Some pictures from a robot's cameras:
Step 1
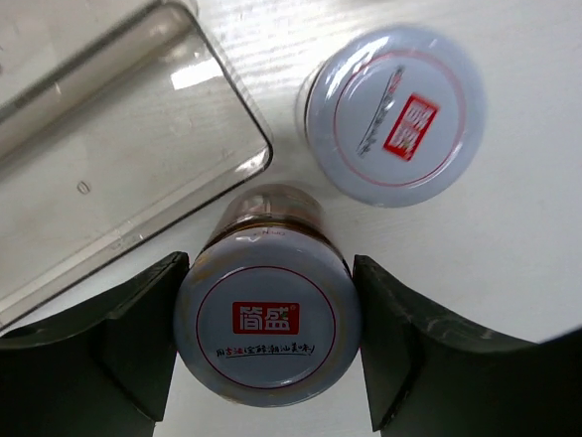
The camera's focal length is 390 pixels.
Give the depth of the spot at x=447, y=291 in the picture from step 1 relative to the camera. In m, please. approximately 0.259 meters
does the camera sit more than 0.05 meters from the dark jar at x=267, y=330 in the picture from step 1 yes
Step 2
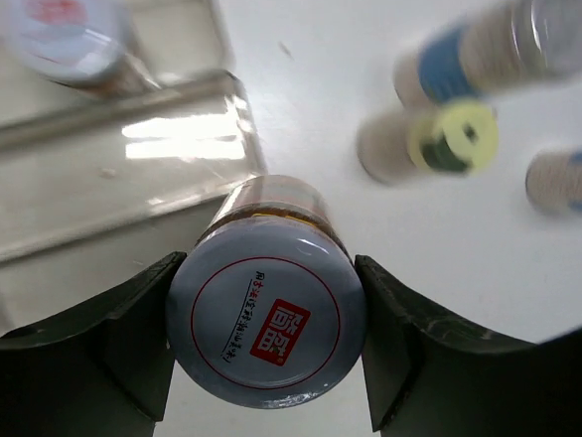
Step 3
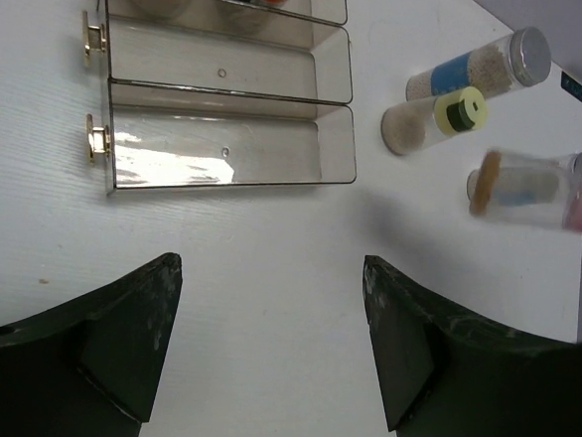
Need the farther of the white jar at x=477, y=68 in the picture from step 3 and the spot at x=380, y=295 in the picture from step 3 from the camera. the white jar at x=477, y=68 in the picture from step 3
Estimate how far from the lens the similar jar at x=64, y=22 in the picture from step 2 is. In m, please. approximately 0.201 meters
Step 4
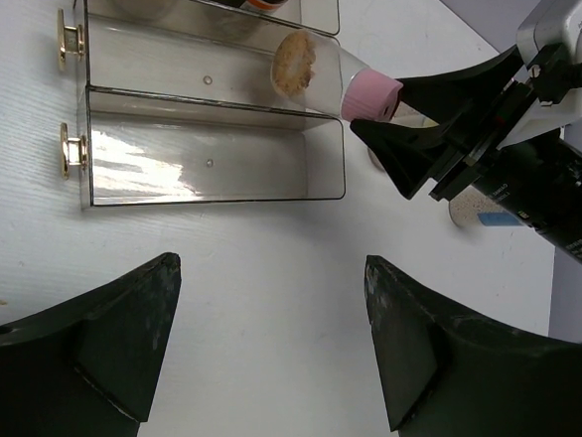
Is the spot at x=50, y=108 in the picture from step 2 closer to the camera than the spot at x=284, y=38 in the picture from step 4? yes
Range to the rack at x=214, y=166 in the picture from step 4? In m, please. approximately 0.367 meters
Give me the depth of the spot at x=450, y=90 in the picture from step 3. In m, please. approximately 0.457 meters
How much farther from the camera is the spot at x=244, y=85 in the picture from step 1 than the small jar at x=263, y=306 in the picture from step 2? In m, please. 0.109 meters
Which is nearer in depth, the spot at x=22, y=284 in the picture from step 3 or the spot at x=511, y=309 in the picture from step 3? the spot at x=22, y=284 in the picture from step 3
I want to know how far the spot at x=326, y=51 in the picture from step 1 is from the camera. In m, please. approximately 0.214 meters
